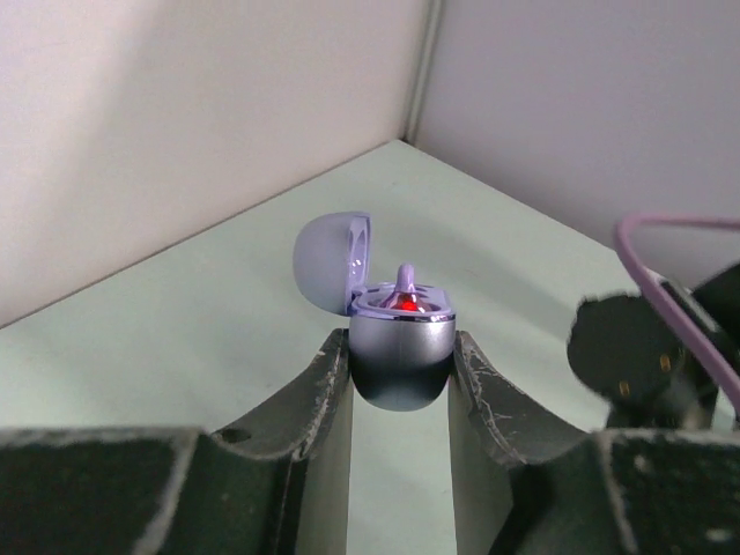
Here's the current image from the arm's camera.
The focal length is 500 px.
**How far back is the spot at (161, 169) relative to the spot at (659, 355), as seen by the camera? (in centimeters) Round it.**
39 cm

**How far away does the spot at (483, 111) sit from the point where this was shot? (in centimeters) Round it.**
92 cm

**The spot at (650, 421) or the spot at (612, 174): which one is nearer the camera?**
The spot at (650, 421)

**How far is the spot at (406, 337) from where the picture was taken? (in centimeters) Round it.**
12 cm

